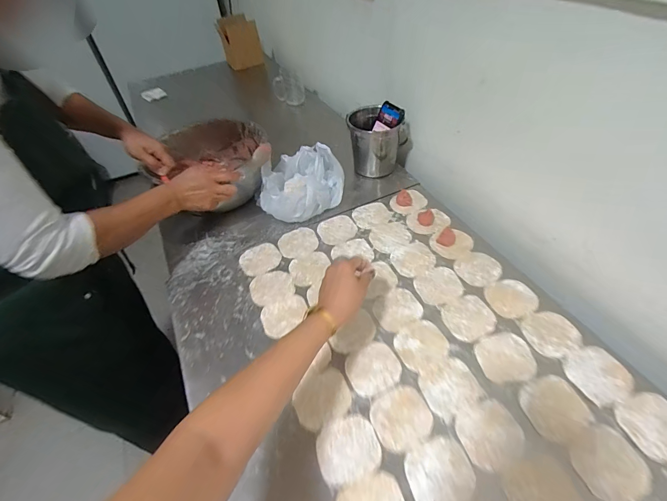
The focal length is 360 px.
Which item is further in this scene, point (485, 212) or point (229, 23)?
point (229, 23)

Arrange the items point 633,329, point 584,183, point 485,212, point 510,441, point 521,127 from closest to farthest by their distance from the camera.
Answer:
1. point 510,441
2. point 633,329
3. point 584,183
4. point 521,127
5. point 485,212

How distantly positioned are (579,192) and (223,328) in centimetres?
64.2

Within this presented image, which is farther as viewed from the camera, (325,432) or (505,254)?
(505,254)

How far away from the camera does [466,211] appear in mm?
756

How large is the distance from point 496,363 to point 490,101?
482 millimetres

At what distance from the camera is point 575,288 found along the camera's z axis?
0.59 m

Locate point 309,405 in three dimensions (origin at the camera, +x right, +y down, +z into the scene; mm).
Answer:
(-35, 225, 517)

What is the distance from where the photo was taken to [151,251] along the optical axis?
0.84 metres

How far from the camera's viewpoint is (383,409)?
50.9 cm

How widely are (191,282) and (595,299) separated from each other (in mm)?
710

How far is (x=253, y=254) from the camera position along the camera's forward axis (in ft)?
2.41

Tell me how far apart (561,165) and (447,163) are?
0.22 metres

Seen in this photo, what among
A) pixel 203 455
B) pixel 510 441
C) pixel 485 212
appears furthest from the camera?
pixel 485 212

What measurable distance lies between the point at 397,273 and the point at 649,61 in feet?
1.56

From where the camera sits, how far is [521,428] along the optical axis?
479mm

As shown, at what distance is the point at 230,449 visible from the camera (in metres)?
0.30

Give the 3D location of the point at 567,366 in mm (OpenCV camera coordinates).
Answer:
(345, 171, 527)

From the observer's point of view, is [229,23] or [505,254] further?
[229,23]

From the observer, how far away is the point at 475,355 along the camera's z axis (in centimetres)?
55.6

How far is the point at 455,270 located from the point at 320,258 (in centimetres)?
26.3

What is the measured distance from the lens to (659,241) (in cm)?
51.1

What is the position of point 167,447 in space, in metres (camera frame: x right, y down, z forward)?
(-0.132, 0.157, 0.284)
